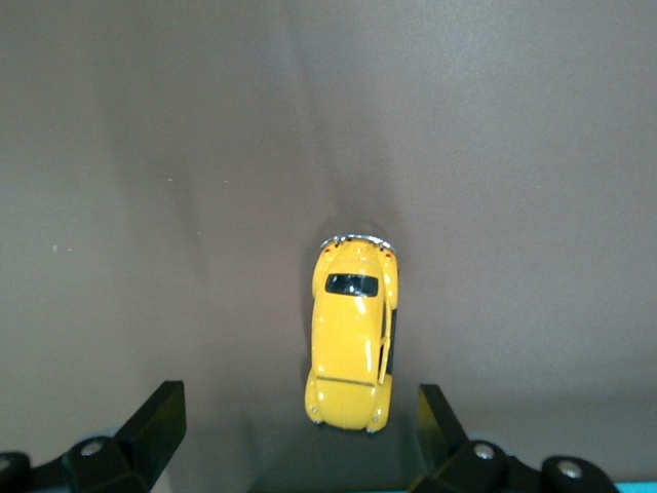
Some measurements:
In three-dimensional space, how far apart are pixel (x=195, y=154) and pixel (x=252, y=340)?
11.6 centimetres

Checking: how far is pixel (x=616, y=65) from pixel (x=463, y=412)?
19.6 centimetres

Range to pixel (x=482, y=401)?
22.0 centimetres

